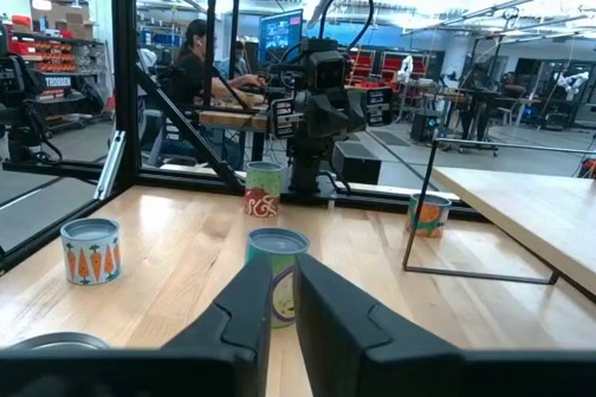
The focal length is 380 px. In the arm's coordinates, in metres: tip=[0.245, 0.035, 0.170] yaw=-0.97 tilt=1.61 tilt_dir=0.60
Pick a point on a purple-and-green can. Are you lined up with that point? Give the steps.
Purple-and-green can: pixel (279, 242)
Going straight down, the gripper lands: below the image
Error right in the image ~ 0.027 m
Error up in the image ~ 0.258 m
Image right, in the arm's axes = (cos(yaw), sin(yaw)) = (cos(-0.97), sin(-0.97)) = (0.565, -0.825)
Image up, in the arm's axes = (-sin(yaw), cos(yaw)) = (0.825, 0.565)
Move = error right * image right + error up * image up = 0.027 * (0.565, -0.825) + 0.258 * (0.825, 0.565) = (0.228, 0.123) m
Goal = tip + move = (0.245, 0.035) + (0.228, 0.123) = (0.473, 0.158) m
Length of the move = sqrt(0.228**2 + 0.123**2) = 0.259 m
Lined up (within 0.02 m)? 0.259 >= 0.02, so no
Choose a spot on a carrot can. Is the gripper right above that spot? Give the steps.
Carrot can: pixel (88, 234)
Going straight down, the gripper lands: below the image
Error right in the image ~ -0.188 m
Error up in the image ~ 0.311 m
Image right, in the arm's axes = (cos(yaw), sin(yaw)) = (cos(-0.97), sin(-0.97)) = (0.565, -0.825)
Image up, in the arm's axes = (-sin(yaw), cos(yaw)) = (0.825, 0.565)
Move = error right * image right + error up * image up = -0.188 * (0.565, -0.825) + 0.311 * (0.825, 0.565) = (0.150, 0.331) m
Goal = tip + move = (0.245, 0.035) + (0.150, 0.331) = (0.395, 0.366) m
Length of the move = sqrt(0.150**2 + 0.331**2) = 0.363 m
Lined up (within 0.02 m)? 0.363 >= 0.02, so no
